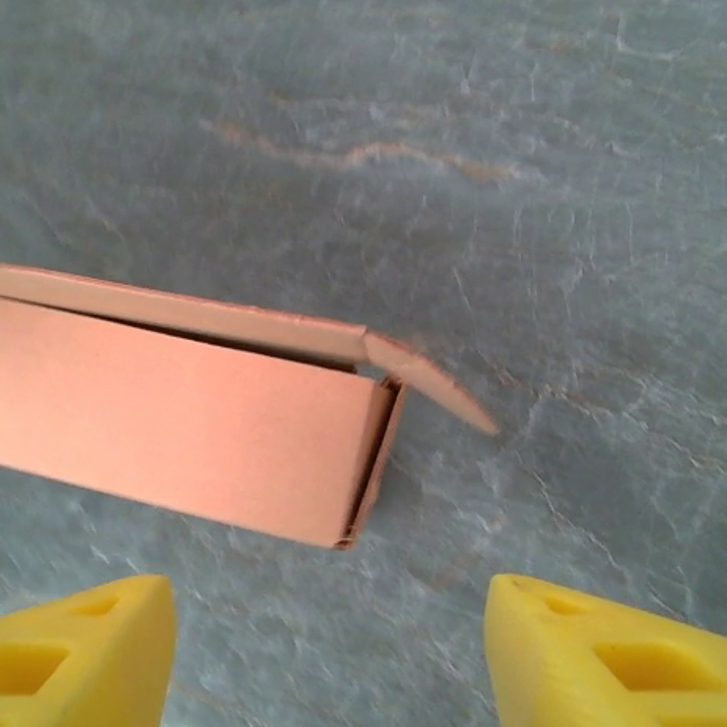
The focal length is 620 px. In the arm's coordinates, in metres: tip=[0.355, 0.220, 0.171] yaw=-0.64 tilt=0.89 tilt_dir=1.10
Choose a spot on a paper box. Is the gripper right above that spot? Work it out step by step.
Paper box: at (214, 409)
Going straight down, the gripper lands at: (408, 629)
Offset right in the image ≈ -0.031 m
Offset up in the image ≈ 0.044 m
Image right, in the arm's axes = (cos(yaw), sin(yaw)) = (cos(-0.64), sin(-0.64)) = (0.802, -0.597)
Image up, in the arm's axes = (-sin(yaw), cos(yaw)) = (0.597, 0.802)
Move = offset right × image right + offset up × image up = -0.031 × (0.802, -0.597) + 0.044 × (0.597, 0.802) = (0.001, 0.054) m
Target = tip + move = (0.355, 0.220) + (0.001, 0.054) = (0.356, 0.274) m
Length of the move = √(0.001² + 0.054²) = 0.054 m
Lined up (within 0.02 m)? 0.054 ≥ 0.02, so no
